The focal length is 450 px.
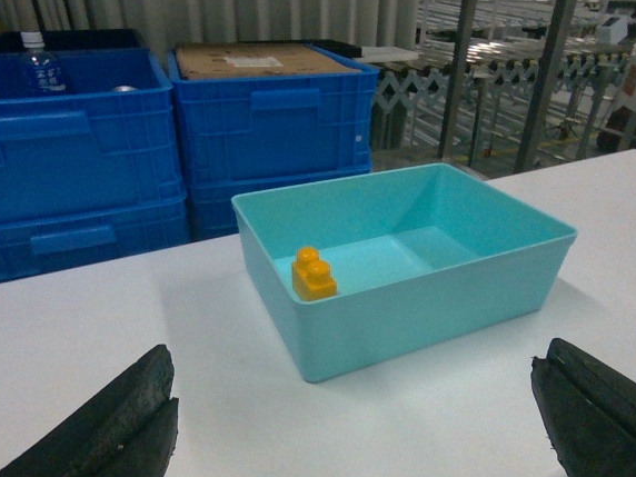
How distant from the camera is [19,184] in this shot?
58.3cm

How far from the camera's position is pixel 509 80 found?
6.762ft

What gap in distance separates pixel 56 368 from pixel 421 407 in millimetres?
353

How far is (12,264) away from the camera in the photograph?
62.4 centimetres

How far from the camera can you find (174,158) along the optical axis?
2.147 feet

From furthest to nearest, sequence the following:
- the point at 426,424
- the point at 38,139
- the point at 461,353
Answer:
1. the point at 38,139
2. the point at 461,353
3. the point at 426,424

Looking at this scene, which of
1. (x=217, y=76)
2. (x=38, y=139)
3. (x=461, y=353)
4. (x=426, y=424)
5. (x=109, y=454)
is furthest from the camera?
(x=217, y=76)

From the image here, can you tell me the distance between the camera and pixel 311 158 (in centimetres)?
75.3

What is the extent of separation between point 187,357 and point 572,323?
0.413 meters

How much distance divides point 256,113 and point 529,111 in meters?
0.970

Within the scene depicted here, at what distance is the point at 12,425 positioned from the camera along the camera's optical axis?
1.245ft

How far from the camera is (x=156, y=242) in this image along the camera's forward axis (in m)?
0.685

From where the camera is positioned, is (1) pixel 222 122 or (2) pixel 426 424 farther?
(1) pixel 222 122

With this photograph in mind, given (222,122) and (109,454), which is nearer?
(109,454)

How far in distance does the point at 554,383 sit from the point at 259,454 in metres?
0.310

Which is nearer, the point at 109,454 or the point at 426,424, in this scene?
the point at 109,454

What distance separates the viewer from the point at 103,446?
7.3 centimetres

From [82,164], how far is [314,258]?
34.4 cm

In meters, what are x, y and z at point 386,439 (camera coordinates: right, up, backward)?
(0.056, -0.166, -0.366)

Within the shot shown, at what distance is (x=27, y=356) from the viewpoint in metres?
0.454

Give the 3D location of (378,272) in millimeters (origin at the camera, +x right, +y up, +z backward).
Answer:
(78, -45, -580)

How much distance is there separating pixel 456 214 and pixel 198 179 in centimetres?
39.3

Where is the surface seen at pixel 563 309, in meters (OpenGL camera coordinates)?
(0.281, -0.082, -0.511)
